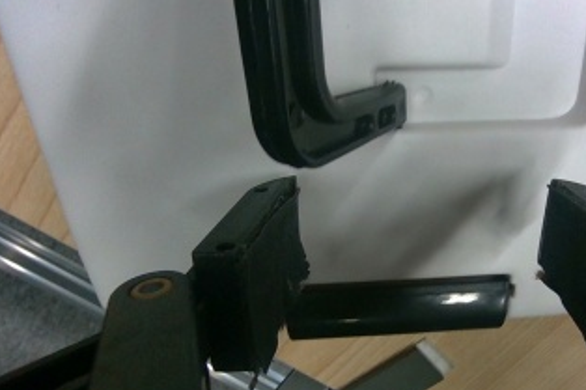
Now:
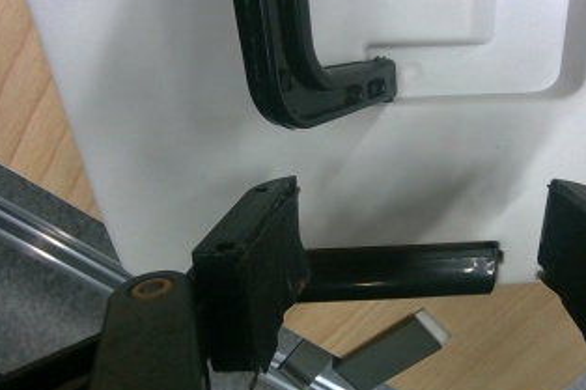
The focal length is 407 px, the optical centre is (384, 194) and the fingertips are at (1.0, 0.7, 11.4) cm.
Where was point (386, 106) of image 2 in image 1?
[395, 134]
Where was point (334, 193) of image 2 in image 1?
[336, 224]
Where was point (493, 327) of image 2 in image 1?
[496, 356]
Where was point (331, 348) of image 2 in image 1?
[327, 379]
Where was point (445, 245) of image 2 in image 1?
[451, 278]
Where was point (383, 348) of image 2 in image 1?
[383, 379]
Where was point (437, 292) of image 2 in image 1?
[442, 324]
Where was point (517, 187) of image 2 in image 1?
[530, 213]
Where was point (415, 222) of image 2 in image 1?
[418, 254]
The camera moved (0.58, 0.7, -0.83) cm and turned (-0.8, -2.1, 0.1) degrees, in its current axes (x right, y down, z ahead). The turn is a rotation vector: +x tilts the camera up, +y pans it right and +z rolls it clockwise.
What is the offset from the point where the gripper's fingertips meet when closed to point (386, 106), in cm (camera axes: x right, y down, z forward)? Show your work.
Same point in image 1: (395, 134)
Lens distortion: small
Without the rotation = (395, 134) rotated by (0.8, 2.1, -0.1) degrees = (410, 128)
Disparity in x = 410 - 386 = 24 px
Pixels from centre = 410 - 384 = 26 px
Depth = (focal length × move right - pixels from centre × move ahead) / disparity = (407 × 0.58 - 26 × (-0.83)) / 24 = (236.06 - (-21.58)) / 24 = 257.64 / 24 = 10.7 cm
Right of the camera = (x - centre x) × depth / focal length = (386 - 384) × 10.7 / 407 = 0.1 cm
Down from the camera = (y - centre y) × depth / focal length = (106 - 194) × 10.7 / 407 = -2.3 cm
Offset = (right, down, depth) - fingertips = (0.1, -2.3, 10.7) - (1.0, 0.7, 11.4) = (-0.9, -3.0, -0.7) cm
Is that point where the fingertips would close? no
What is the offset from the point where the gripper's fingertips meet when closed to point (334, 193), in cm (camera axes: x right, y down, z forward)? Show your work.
Same point in image 1: (336, 224)
Lens distortion: small
Without the rotation = (336, 224) rotated by (0.8, 2.1, -0.1) degrees = (351, 218)
Disparity in y = 218 - 193 = 25 px
Pixels from centre = 218 - 194 = 24 px
Depth = (focal length × move down - pixels from centre × move ahead) / disparity = (407 × 0.7 - 24 × (-0.83)) / 25 = (284.9 - (-19.92)) / 25 = 304.82 / 25 = 12.2 cm
Right of the camera = (x - centre x) × depth / focal length = (334 - 384) × 12.2 / 407 = -1.5 cm
Down from the camera = (y - centre y) × depth / focal length = (193 - 194) × 12.2 / 407 = 0.0 cm
Offset = (right, down, depth) - fingertips = (-1.5, 0.0, 12.2) - (1.0, 0.7, 11.4) = (-2.5, -0.7, 0.8) cm
Is that point where the fingertips would close? maybe
